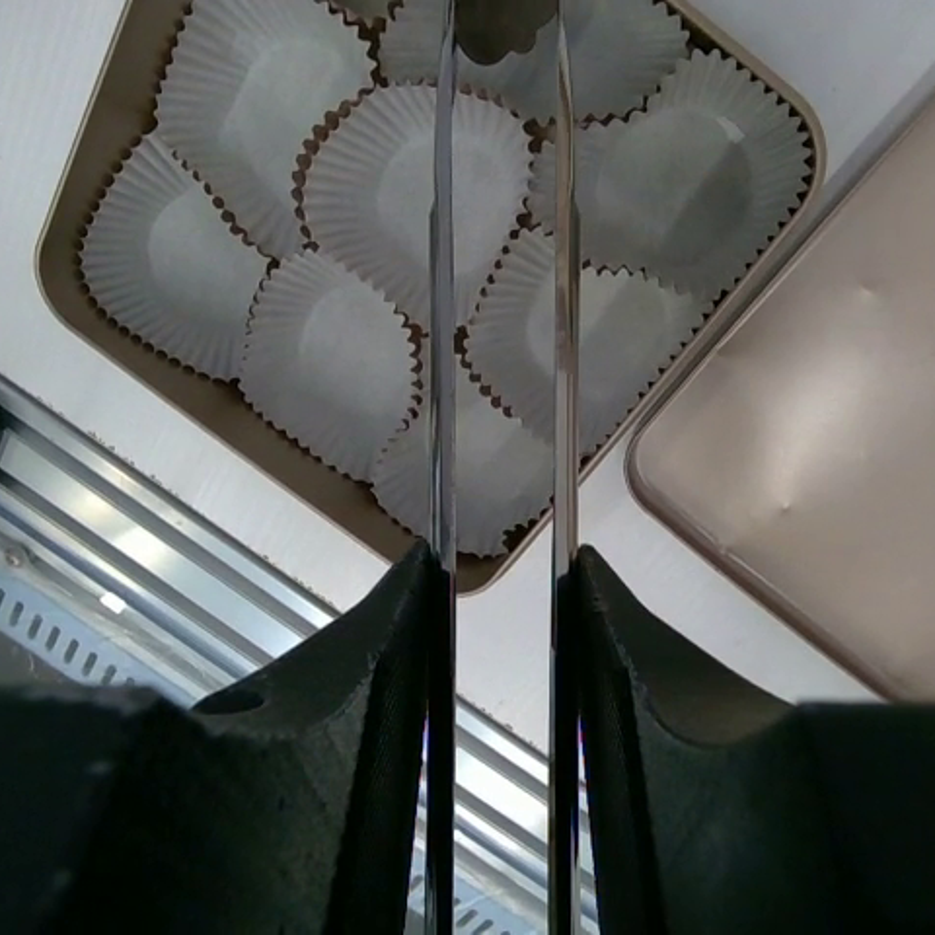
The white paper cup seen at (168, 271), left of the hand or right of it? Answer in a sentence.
To center on the white paper cup seen at (168, 271), the arm must translate left.
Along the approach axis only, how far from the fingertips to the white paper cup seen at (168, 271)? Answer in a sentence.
Projected onto the approach axis, the distance from the fingertips to the white paper cup seen at (168, 271) comes to 0.157 m.
